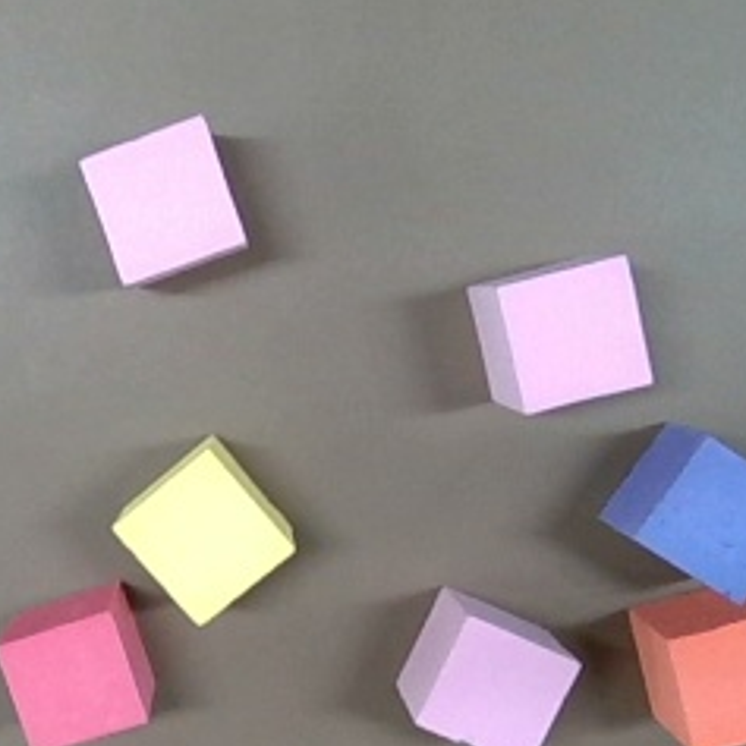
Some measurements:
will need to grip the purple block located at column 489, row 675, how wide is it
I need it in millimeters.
74 millimeters, roughly.
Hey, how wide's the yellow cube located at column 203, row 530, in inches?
Something like 2.5 inches.
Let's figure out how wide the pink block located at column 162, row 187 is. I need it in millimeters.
I'd put it at 59 millimeters.
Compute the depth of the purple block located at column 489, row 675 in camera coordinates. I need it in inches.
About 22.9 inches from the camera.
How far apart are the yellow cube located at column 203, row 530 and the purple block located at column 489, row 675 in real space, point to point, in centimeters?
I get 15.3 centimeters.
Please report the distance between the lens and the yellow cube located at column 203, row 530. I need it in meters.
0.575 meters from the camera.
